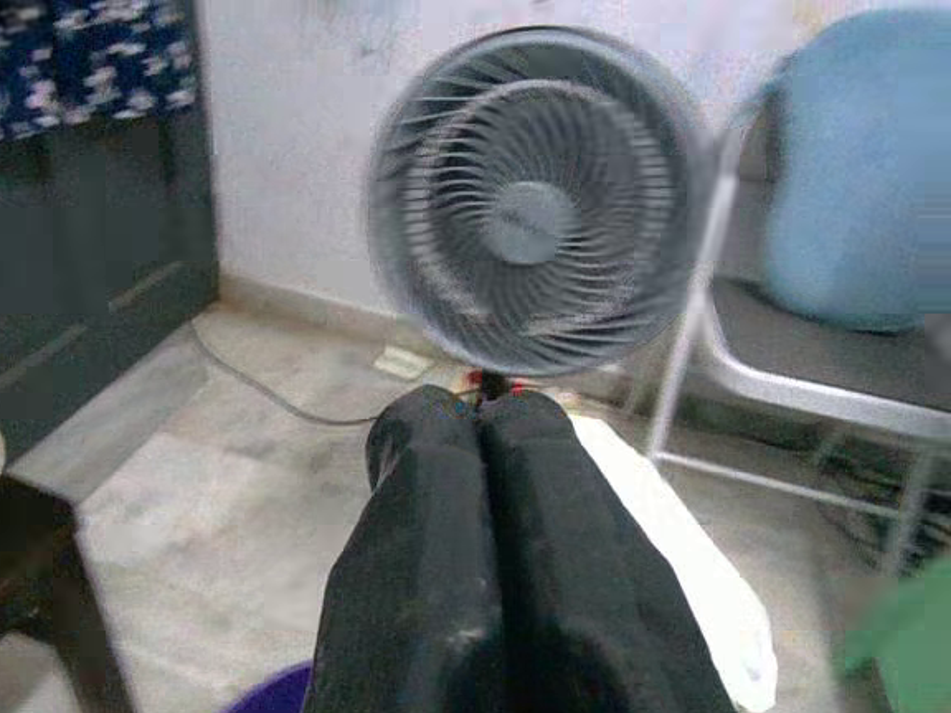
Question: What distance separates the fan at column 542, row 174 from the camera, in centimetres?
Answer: Around 48.8 cm.

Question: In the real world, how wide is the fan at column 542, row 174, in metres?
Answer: About 0.243 m.

